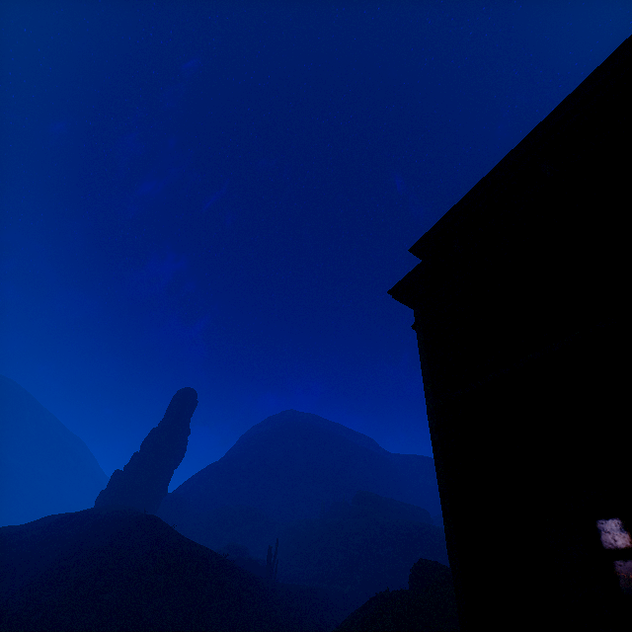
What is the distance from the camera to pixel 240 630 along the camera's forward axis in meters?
28.1

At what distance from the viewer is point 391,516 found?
63.2 m

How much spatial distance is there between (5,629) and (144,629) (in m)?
11.0

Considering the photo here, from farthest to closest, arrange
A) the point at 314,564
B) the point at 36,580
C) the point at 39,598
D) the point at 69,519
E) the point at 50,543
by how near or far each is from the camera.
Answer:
the point at 314,564, the point at 69,519, the point at 50,543, the point at 36,580, the point at 39,598

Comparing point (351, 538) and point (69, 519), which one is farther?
point (351, 538)

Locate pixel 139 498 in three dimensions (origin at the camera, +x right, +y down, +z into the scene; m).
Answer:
(-33.66, 34.79, 60.34)

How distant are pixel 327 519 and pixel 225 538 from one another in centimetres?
2180

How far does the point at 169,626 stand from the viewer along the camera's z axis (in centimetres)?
2581

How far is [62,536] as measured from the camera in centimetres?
4097

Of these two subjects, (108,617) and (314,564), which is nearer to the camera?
(108,617)

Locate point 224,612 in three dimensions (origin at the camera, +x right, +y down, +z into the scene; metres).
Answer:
(-8.38, 27.23, 29.00)

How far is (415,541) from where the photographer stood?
5144cm

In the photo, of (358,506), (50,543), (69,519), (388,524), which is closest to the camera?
(50,543)

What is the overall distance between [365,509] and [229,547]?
25682mm

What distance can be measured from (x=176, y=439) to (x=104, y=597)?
42.7 meters

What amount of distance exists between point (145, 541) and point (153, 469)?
31412 mm

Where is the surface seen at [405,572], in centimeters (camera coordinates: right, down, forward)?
(1322, 3791, 4675)

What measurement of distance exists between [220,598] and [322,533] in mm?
32707

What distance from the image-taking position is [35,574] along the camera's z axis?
32781 millimetres

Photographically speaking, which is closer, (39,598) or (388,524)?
(39,598)

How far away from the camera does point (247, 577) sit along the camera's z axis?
35594 millimetres

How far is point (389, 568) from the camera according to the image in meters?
47.7

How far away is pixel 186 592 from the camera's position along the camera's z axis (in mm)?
28672
